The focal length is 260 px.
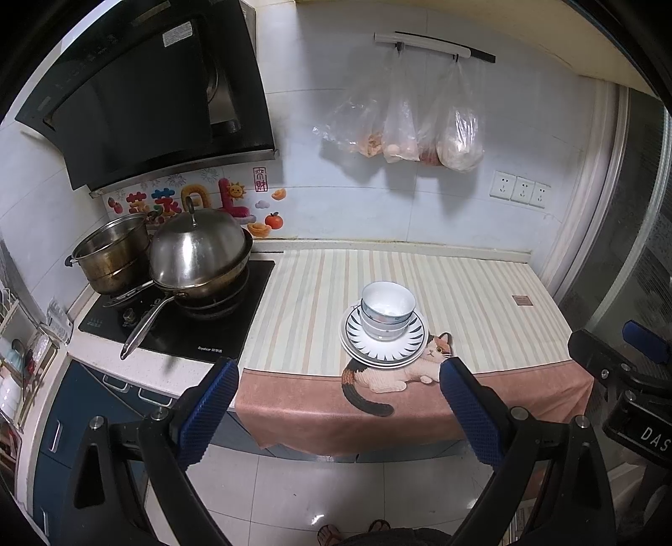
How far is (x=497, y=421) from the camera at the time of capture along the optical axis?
0.065 m

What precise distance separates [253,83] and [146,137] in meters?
0.275

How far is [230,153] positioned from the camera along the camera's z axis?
566mm

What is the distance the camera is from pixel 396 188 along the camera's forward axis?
2.338 ft

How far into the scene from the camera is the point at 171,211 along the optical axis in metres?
0.766

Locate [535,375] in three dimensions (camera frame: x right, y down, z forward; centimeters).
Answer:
(49.6, 22.7, 47.4)

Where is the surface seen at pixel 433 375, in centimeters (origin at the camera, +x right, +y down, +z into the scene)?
(20.8, 19.6, 50.9)

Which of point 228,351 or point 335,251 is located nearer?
point 228,351

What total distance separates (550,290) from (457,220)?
48.8 centimetres

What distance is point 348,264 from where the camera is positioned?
0.808 meters

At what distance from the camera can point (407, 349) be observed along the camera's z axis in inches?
21.00

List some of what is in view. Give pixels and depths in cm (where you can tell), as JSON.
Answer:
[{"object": "lidded steel wok", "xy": [198, 256], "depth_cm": 51.8}, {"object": "steel pot", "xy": [111, 258]}]

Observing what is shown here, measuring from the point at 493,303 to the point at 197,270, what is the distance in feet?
2.641

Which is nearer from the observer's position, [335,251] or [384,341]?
[384,341]

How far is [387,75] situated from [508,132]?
403 millimetres

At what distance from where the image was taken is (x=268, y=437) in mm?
499

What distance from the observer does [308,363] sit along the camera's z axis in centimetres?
54.0

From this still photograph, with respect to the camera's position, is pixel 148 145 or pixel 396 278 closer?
pixel 148 145
